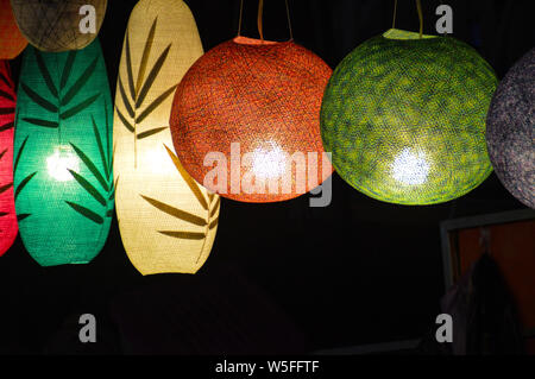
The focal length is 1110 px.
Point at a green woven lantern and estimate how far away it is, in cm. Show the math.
Position in the image: (63, 156)
Edge pixels: (63, 54), (63, 263)
Apparent size = 263 - 54 = 209 px
Actual size: about 35.0 cm
Distance from the camera = focal length * actual size / apparent size = 1110 * 35.0 / 209 = 185.9 cm
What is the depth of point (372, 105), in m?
1.398
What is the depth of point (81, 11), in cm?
170.4
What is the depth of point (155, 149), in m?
1.757
